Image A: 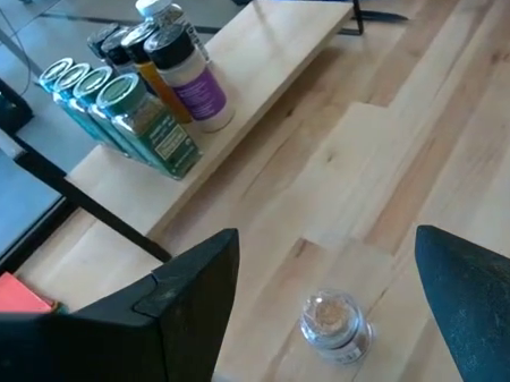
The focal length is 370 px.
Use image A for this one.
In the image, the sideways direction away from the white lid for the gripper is right.
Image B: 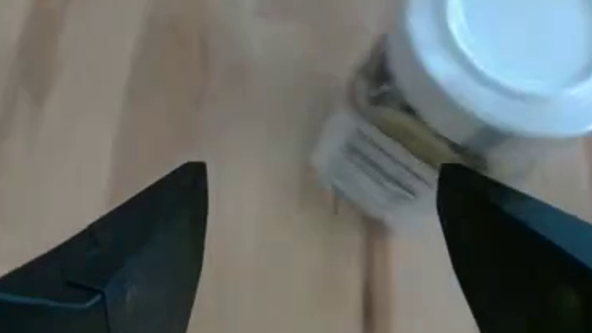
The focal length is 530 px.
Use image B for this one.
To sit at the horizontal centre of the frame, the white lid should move left.
